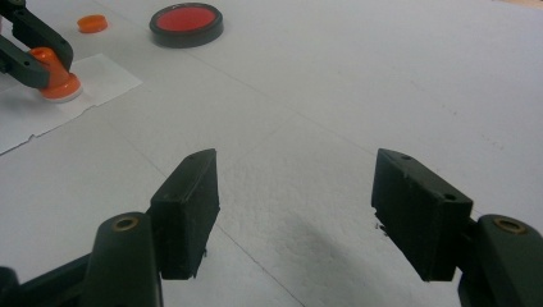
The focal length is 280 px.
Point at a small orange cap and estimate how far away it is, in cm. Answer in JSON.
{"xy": [92, 23], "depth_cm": 27.3}
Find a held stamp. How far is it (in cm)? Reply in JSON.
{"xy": [56, 73], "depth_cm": 19.0}
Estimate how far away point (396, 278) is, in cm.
12.0
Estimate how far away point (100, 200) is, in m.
0.148
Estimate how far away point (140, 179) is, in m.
0.156
